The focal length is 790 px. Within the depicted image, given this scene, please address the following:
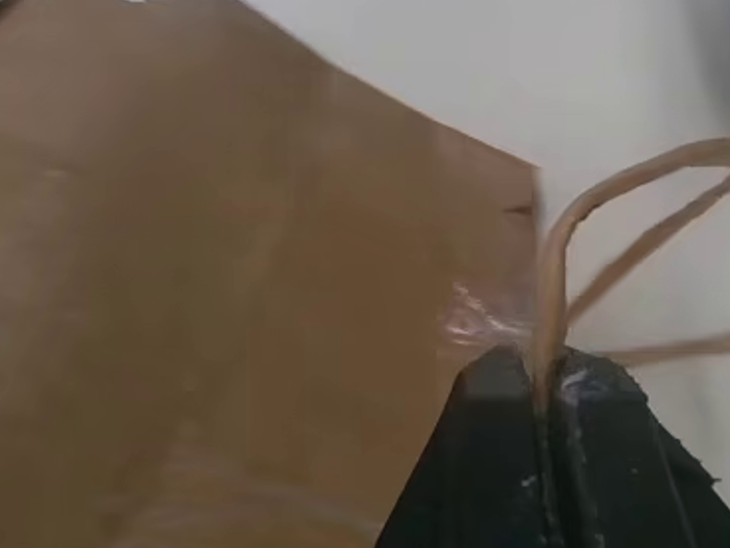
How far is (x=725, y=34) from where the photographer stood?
0.698 feet

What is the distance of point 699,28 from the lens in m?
0.219

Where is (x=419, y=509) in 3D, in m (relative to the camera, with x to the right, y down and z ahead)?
(0.005, 0.020, 0.067)

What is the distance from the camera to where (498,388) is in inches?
3.18

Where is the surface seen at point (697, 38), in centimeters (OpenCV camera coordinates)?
(9.5, -6.7, 21.7)

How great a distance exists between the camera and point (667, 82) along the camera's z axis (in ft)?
0.685

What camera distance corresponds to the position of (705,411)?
0.150 meters

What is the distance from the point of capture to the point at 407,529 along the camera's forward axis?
6.5 cm

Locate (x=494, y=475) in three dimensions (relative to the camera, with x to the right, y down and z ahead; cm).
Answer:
(1.2, 1.8, 6.9)

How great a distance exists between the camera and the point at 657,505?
6.2 centimetres

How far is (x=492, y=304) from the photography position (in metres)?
0.158

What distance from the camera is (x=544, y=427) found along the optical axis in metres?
0.077
